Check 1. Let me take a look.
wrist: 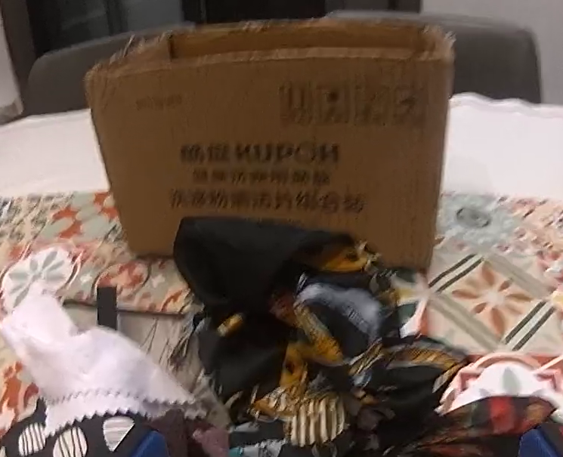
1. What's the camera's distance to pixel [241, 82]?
Approximately 26.5 cm
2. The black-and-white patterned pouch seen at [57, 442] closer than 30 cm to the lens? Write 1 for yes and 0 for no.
1
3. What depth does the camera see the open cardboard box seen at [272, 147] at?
Approximately 28.5 cm
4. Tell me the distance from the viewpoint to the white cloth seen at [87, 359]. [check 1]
Approximately 19.7 cm
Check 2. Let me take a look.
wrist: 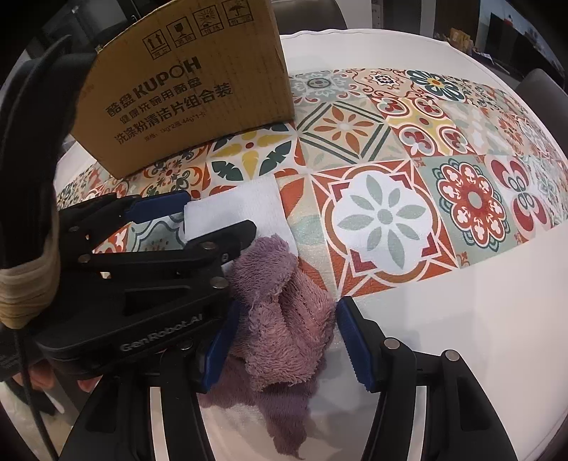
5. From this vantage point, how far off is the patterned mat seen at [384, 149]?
Approximately 16.3 cm
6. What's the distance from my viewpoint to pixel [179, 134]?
Approximately 17.8 cm
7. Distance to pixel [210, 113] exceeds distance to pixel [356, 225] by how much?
Approximately 2.4 cm
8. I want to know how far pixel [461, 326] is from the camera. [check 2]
Approximately 10.3 cm
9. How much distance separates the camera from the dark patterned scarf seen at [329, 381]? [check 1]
Approximately 17.0 cm
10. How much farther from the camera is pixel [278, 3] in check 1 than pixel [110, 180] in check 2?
295.3 cm
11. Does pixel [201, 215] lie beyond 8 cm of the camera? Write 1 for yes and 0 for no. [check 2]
1
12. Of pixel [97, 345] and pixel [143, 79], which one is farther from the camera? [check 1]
Pixel [143, 79]
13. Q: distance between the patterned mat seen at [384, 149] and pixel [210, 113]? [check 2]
Approximately 15.8 cm
